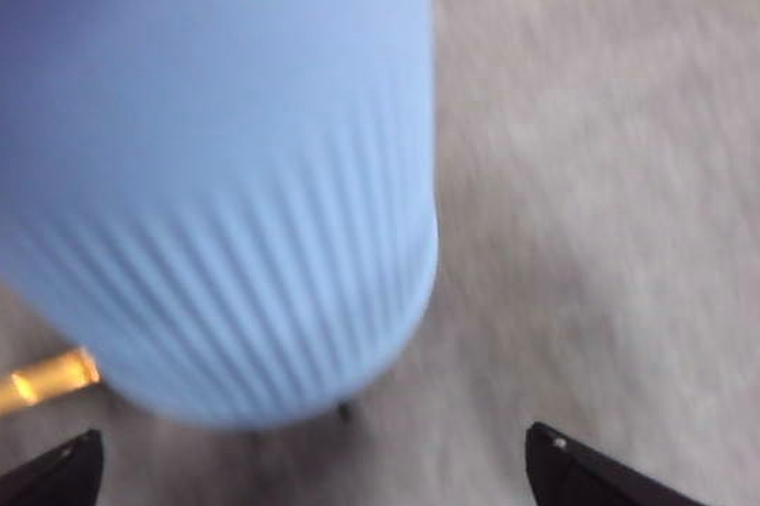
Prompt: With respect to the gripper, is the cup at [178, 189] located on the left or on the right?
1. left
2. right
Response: 1

